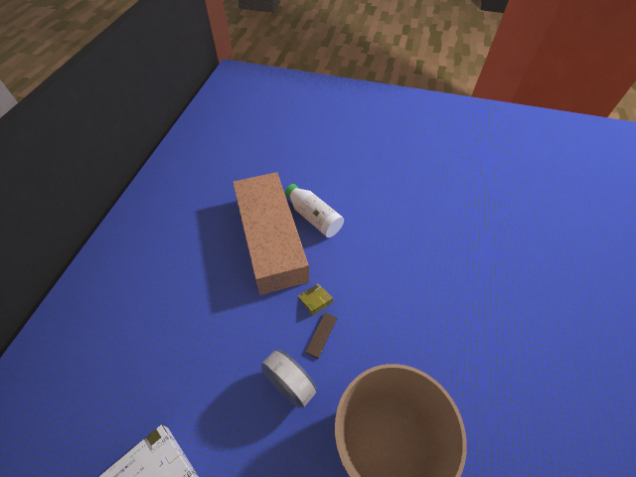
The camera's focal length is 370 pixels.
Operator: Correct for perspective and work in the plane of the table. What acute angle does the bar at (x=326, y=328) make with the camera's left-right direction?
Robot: 65°.
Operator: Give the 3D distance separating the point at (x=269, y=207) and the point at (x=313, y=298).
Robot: 0.190 m.
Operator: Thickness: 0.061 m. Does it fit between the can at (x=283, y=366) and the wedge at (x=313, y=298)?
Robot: Yes.
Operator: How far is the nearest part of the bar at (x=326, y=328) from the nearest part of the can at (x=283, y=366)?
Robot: 0.035 m.
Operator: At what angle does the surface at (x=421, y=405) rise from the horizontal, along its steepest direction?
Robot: 77°.
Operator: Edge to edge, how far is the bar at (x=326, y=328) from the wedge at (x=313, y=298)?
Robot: 0.009 m.
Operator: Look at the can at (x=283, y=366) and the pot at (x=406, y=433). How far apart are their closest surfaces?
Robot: 0.043 m.
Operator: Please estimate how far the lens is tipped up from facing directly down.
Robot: 35°.
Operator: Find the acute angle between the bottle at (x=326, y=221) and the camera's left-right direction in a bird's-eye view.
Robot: 47°.
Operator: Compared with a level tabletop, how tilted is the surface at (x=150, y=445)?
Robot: 0°.
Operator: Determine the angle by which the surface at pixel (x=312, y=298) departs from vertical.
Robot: 65°.
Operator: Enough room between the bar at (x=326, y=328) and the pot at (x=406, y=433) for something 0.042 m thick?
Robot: Yes.
